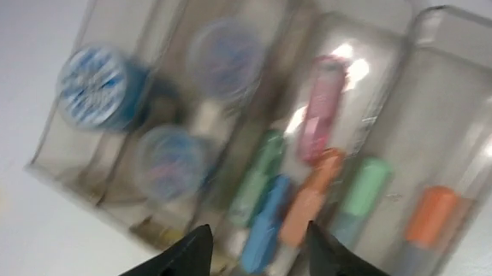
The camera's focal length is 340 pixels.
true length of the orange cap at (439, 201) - 4 cm.
